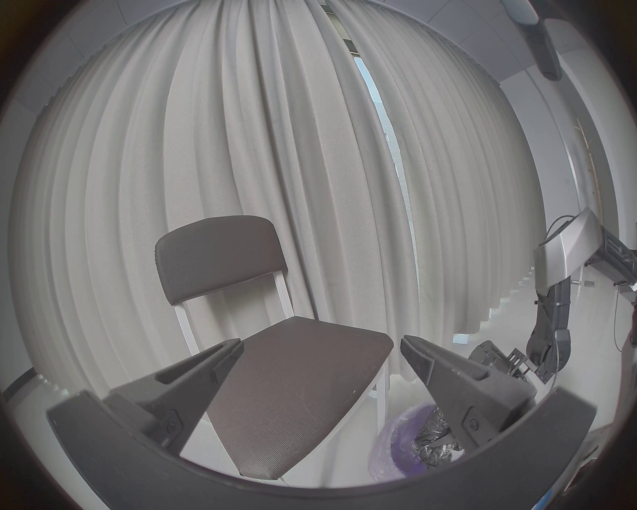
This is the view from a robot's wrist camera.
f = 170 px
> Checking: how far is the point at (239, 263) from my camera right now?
48.3 centimetres
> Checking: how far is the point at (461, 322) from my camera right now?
76.9 centimetres
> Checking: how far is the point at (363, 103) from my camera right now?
51.6 centimetres
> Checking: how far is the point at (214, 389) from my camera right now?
6.1 centimetres
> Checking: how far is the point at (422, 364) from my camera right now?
6.6 centimetres
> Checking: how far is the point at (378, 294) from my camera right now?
55.5 centimetres
